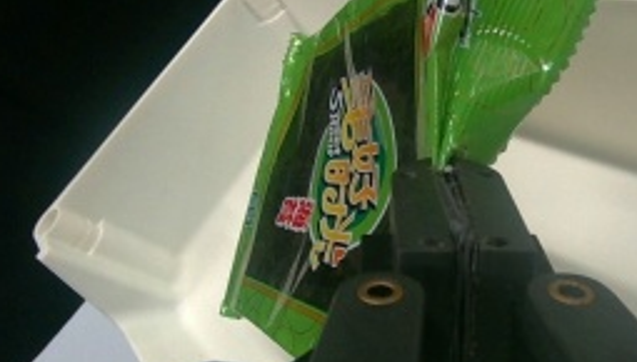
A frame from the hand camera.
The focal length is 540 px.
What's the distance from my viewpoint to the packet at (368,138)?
5.7 inches
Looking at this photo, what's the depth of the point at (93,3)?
38.1 inches
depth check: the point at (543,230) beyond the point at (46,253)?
no
